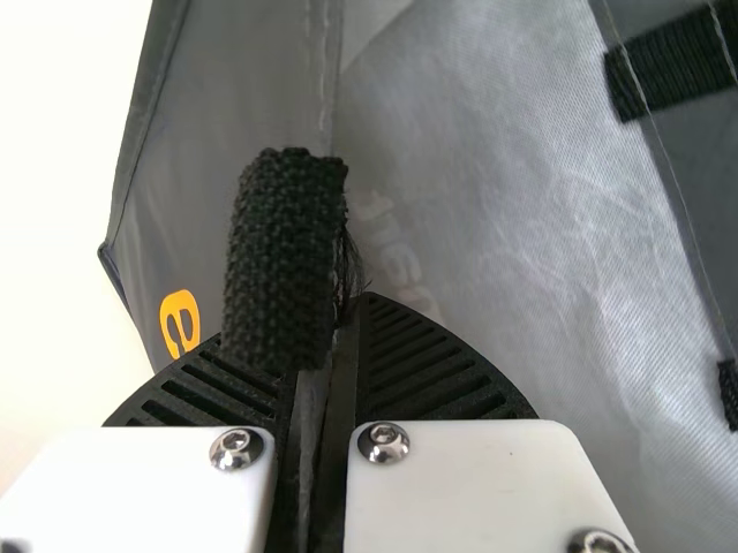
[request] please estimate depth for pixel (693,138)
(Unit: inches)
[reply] 5.7 in from the camera.
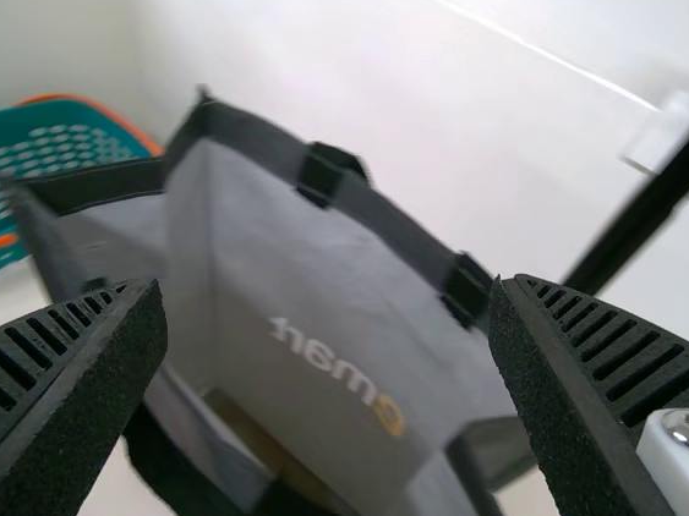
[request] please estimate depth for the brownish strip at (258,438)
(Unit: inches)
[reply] 22.0 in from the camera.
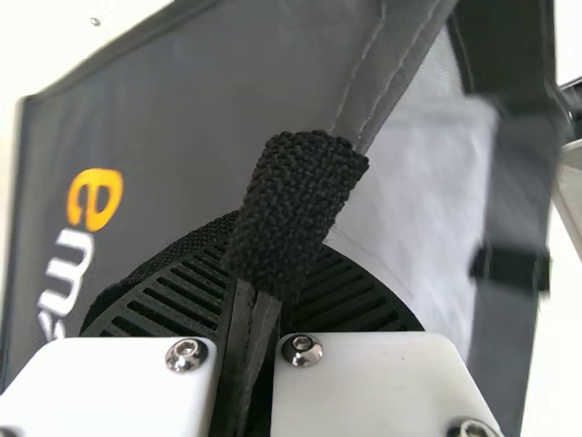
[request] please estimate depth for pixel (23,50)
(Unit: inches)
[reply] 19.0 in from the camera.
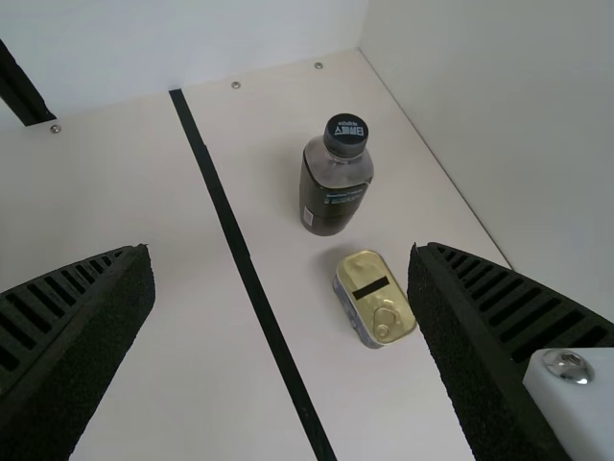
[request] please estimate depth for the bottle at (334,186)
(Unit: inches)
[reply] 14.5 in from the camera.
